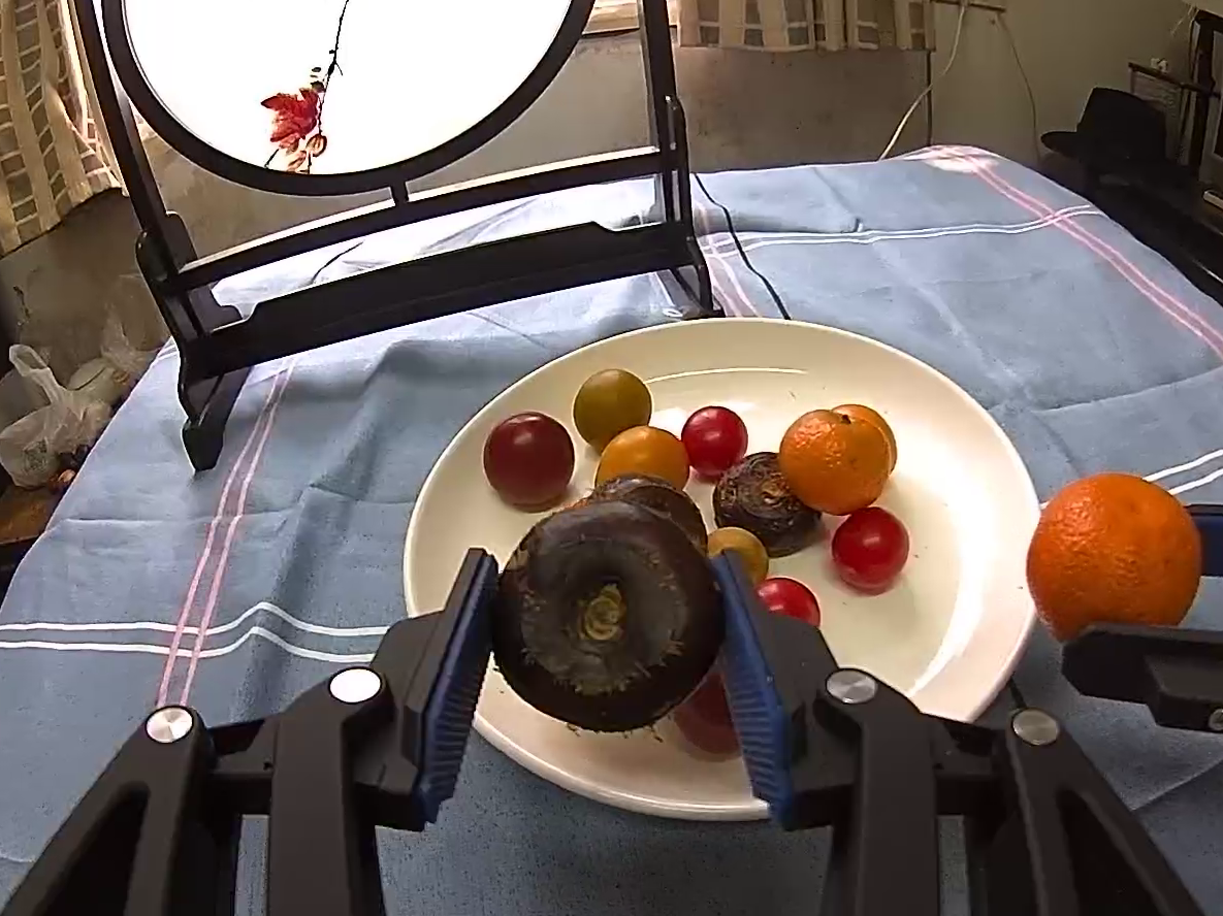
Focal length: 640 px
If the arm must grab whichever item is horizontally nearer the left edge of the image, which does it take, the red fruit seen at (870, 544) or the dark brown wrinkled fruit seen at (607, 599)? -> the dark brown wrinkled fruit
Moving the red fruit seen at (870, 544) which way, left or right, would make it less off-centre in the picture? -> left
